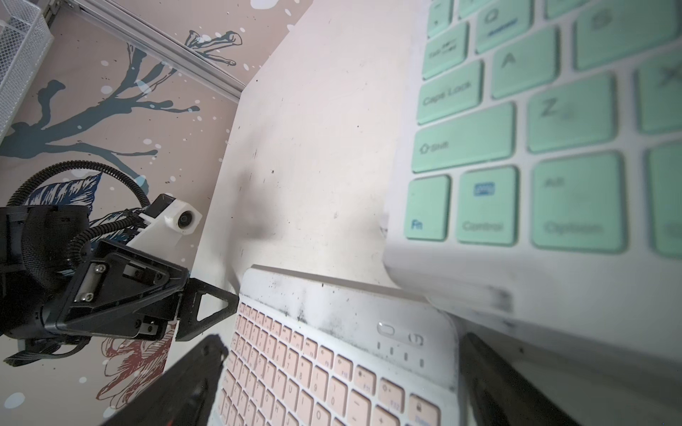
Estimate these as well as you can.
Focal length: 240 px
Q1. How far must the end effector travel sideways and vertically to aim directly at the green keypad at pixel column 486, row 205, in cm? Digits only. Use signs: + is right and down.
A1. 3.8, -6.1

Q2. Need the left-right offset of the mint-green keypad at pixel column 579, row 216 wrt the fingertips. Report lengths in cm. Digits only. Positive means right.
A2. 4.9

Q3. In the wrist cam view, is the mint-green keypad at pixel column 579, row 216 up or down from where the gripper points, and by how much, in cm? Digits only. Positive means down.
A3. -6.5

